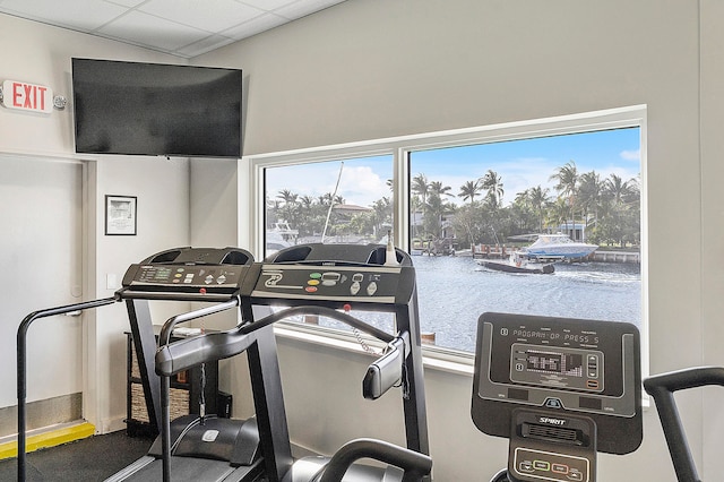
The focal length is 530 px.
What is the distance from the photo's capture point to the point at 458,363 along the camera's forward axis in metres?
2.78

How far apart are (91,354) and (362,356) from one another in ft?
6.91

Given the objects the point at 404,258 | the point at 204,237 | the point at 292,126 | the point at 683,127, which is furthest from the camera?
the point at 204,237

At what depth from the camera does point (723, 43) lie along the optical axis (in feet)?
6.12

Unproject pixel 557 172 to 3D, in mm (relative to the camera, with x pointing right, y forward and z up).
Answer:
(922, 2508, 324)

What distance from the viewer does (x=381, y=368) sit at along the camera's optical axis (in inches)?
64.7

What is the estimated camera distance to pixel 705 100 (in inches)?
75.3

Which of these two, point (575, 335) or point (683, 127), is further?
point (683, 127)

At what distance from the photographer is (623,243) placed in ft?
7.58

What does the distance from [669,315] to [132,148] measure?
3314 mm

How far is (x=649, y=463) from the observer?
6.93 feet

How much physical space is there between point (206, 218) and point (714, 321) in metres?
3.38

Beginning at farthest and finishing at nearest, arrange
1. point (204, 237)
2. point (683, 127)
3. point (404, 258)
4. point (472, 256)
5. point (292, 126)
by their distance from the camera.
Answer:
point (204, 237), point (292, 126), point (472, 256), point (404, 258), point (683, 127)

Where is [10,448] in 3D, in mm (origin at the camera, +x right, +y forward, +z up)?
(-2290, 3459, -1353)

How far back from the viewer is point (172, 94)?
3.66 meters

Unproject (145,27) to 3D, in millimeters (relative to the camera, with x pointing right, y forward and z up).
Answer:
(-1452, 3555, 1429)

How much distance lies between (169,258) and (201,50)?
1857 millimetres

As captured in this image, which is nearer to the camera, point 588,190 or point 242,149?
point 588,190

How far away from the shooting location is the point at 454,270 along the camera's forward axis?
290 cm

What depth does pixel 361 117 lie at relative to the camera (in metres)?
3.05

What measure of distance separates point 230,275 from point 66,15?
7.11ft

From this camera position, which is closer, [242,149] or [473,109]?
[473,109]

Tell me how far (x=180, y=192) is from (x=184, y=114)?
0.78 meters
